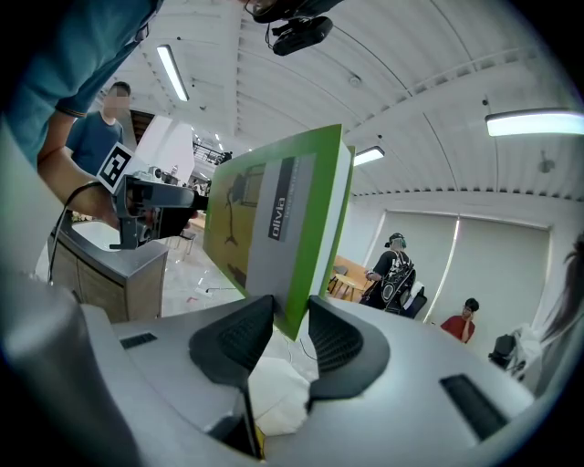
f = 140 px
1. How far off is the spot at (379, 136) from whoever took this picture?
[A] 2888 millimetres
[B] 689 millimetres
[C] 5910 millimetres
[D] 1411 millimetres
D
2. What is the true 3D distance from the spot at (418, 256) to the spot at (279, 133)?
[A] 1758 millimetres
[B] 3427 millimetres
B
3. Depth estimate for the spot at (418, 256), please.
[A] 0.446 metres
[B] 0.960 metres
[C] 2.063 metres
C
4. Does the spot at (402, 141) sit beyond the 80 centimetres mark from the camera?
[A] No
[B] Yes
B
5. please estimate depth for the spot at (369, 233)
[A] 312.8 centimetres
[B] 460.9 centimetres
A
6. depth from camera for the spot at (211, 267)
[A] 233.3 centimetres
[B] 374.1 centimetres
A
